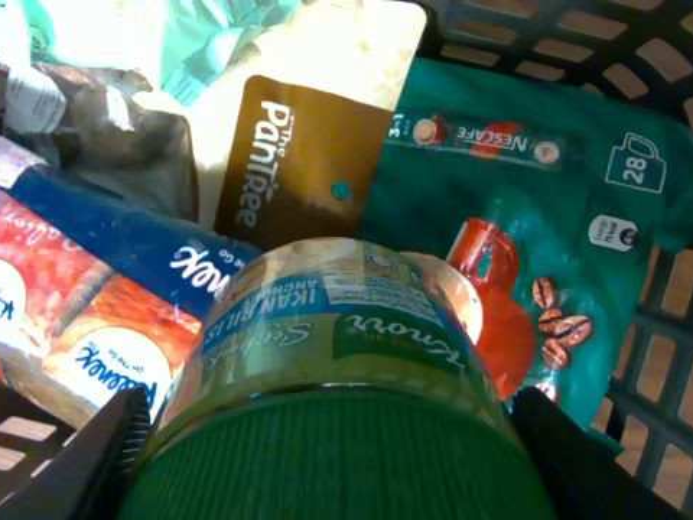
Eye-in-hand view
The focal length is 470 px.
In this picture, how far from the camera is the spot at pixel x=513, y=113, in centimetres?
Approximately 15.5 centimetres.

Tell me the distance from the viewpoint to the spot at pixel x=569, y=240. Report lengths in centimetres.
14.7 centimetres, roughly.

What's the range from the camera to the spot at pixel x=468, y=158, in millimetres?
Looks like 157 millimetres.

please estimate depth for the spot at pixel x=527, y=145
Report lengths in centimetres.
That's 15.2 centimetres.

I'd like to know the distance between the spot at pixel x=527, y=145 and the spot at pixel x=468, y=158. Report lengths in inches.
About 0.8 inches apart.

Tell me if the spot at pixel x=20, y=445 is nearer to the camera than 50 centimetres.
Yes.

